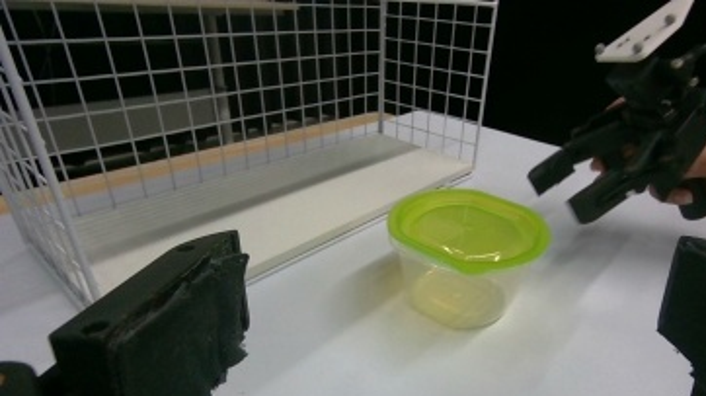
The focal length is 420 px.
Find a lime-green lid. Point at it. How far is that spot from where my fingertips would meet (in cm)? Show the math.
Where the fingertips would meet: pixel (451, 258), depth ≈ 11.2 cm
Lime-green lid: pixel (474, 231), depth ≈ 29.8 cm
Ahead = object depth - fingertip depth = 29.8 - 11.2 = 18.6 cm
Right of the fingertips ≈ 3.4 cm
Down from the fingertips ≈ -0.8 cm
Straight-line distance = √(ahead² + right² + down²) = √(18.6² + 3.4² + (-0.8)²) = 18.9 cm
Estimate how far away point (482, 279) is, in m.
0.241
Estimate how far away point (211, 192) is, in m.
0.390
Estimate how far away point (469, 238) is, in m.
0.295
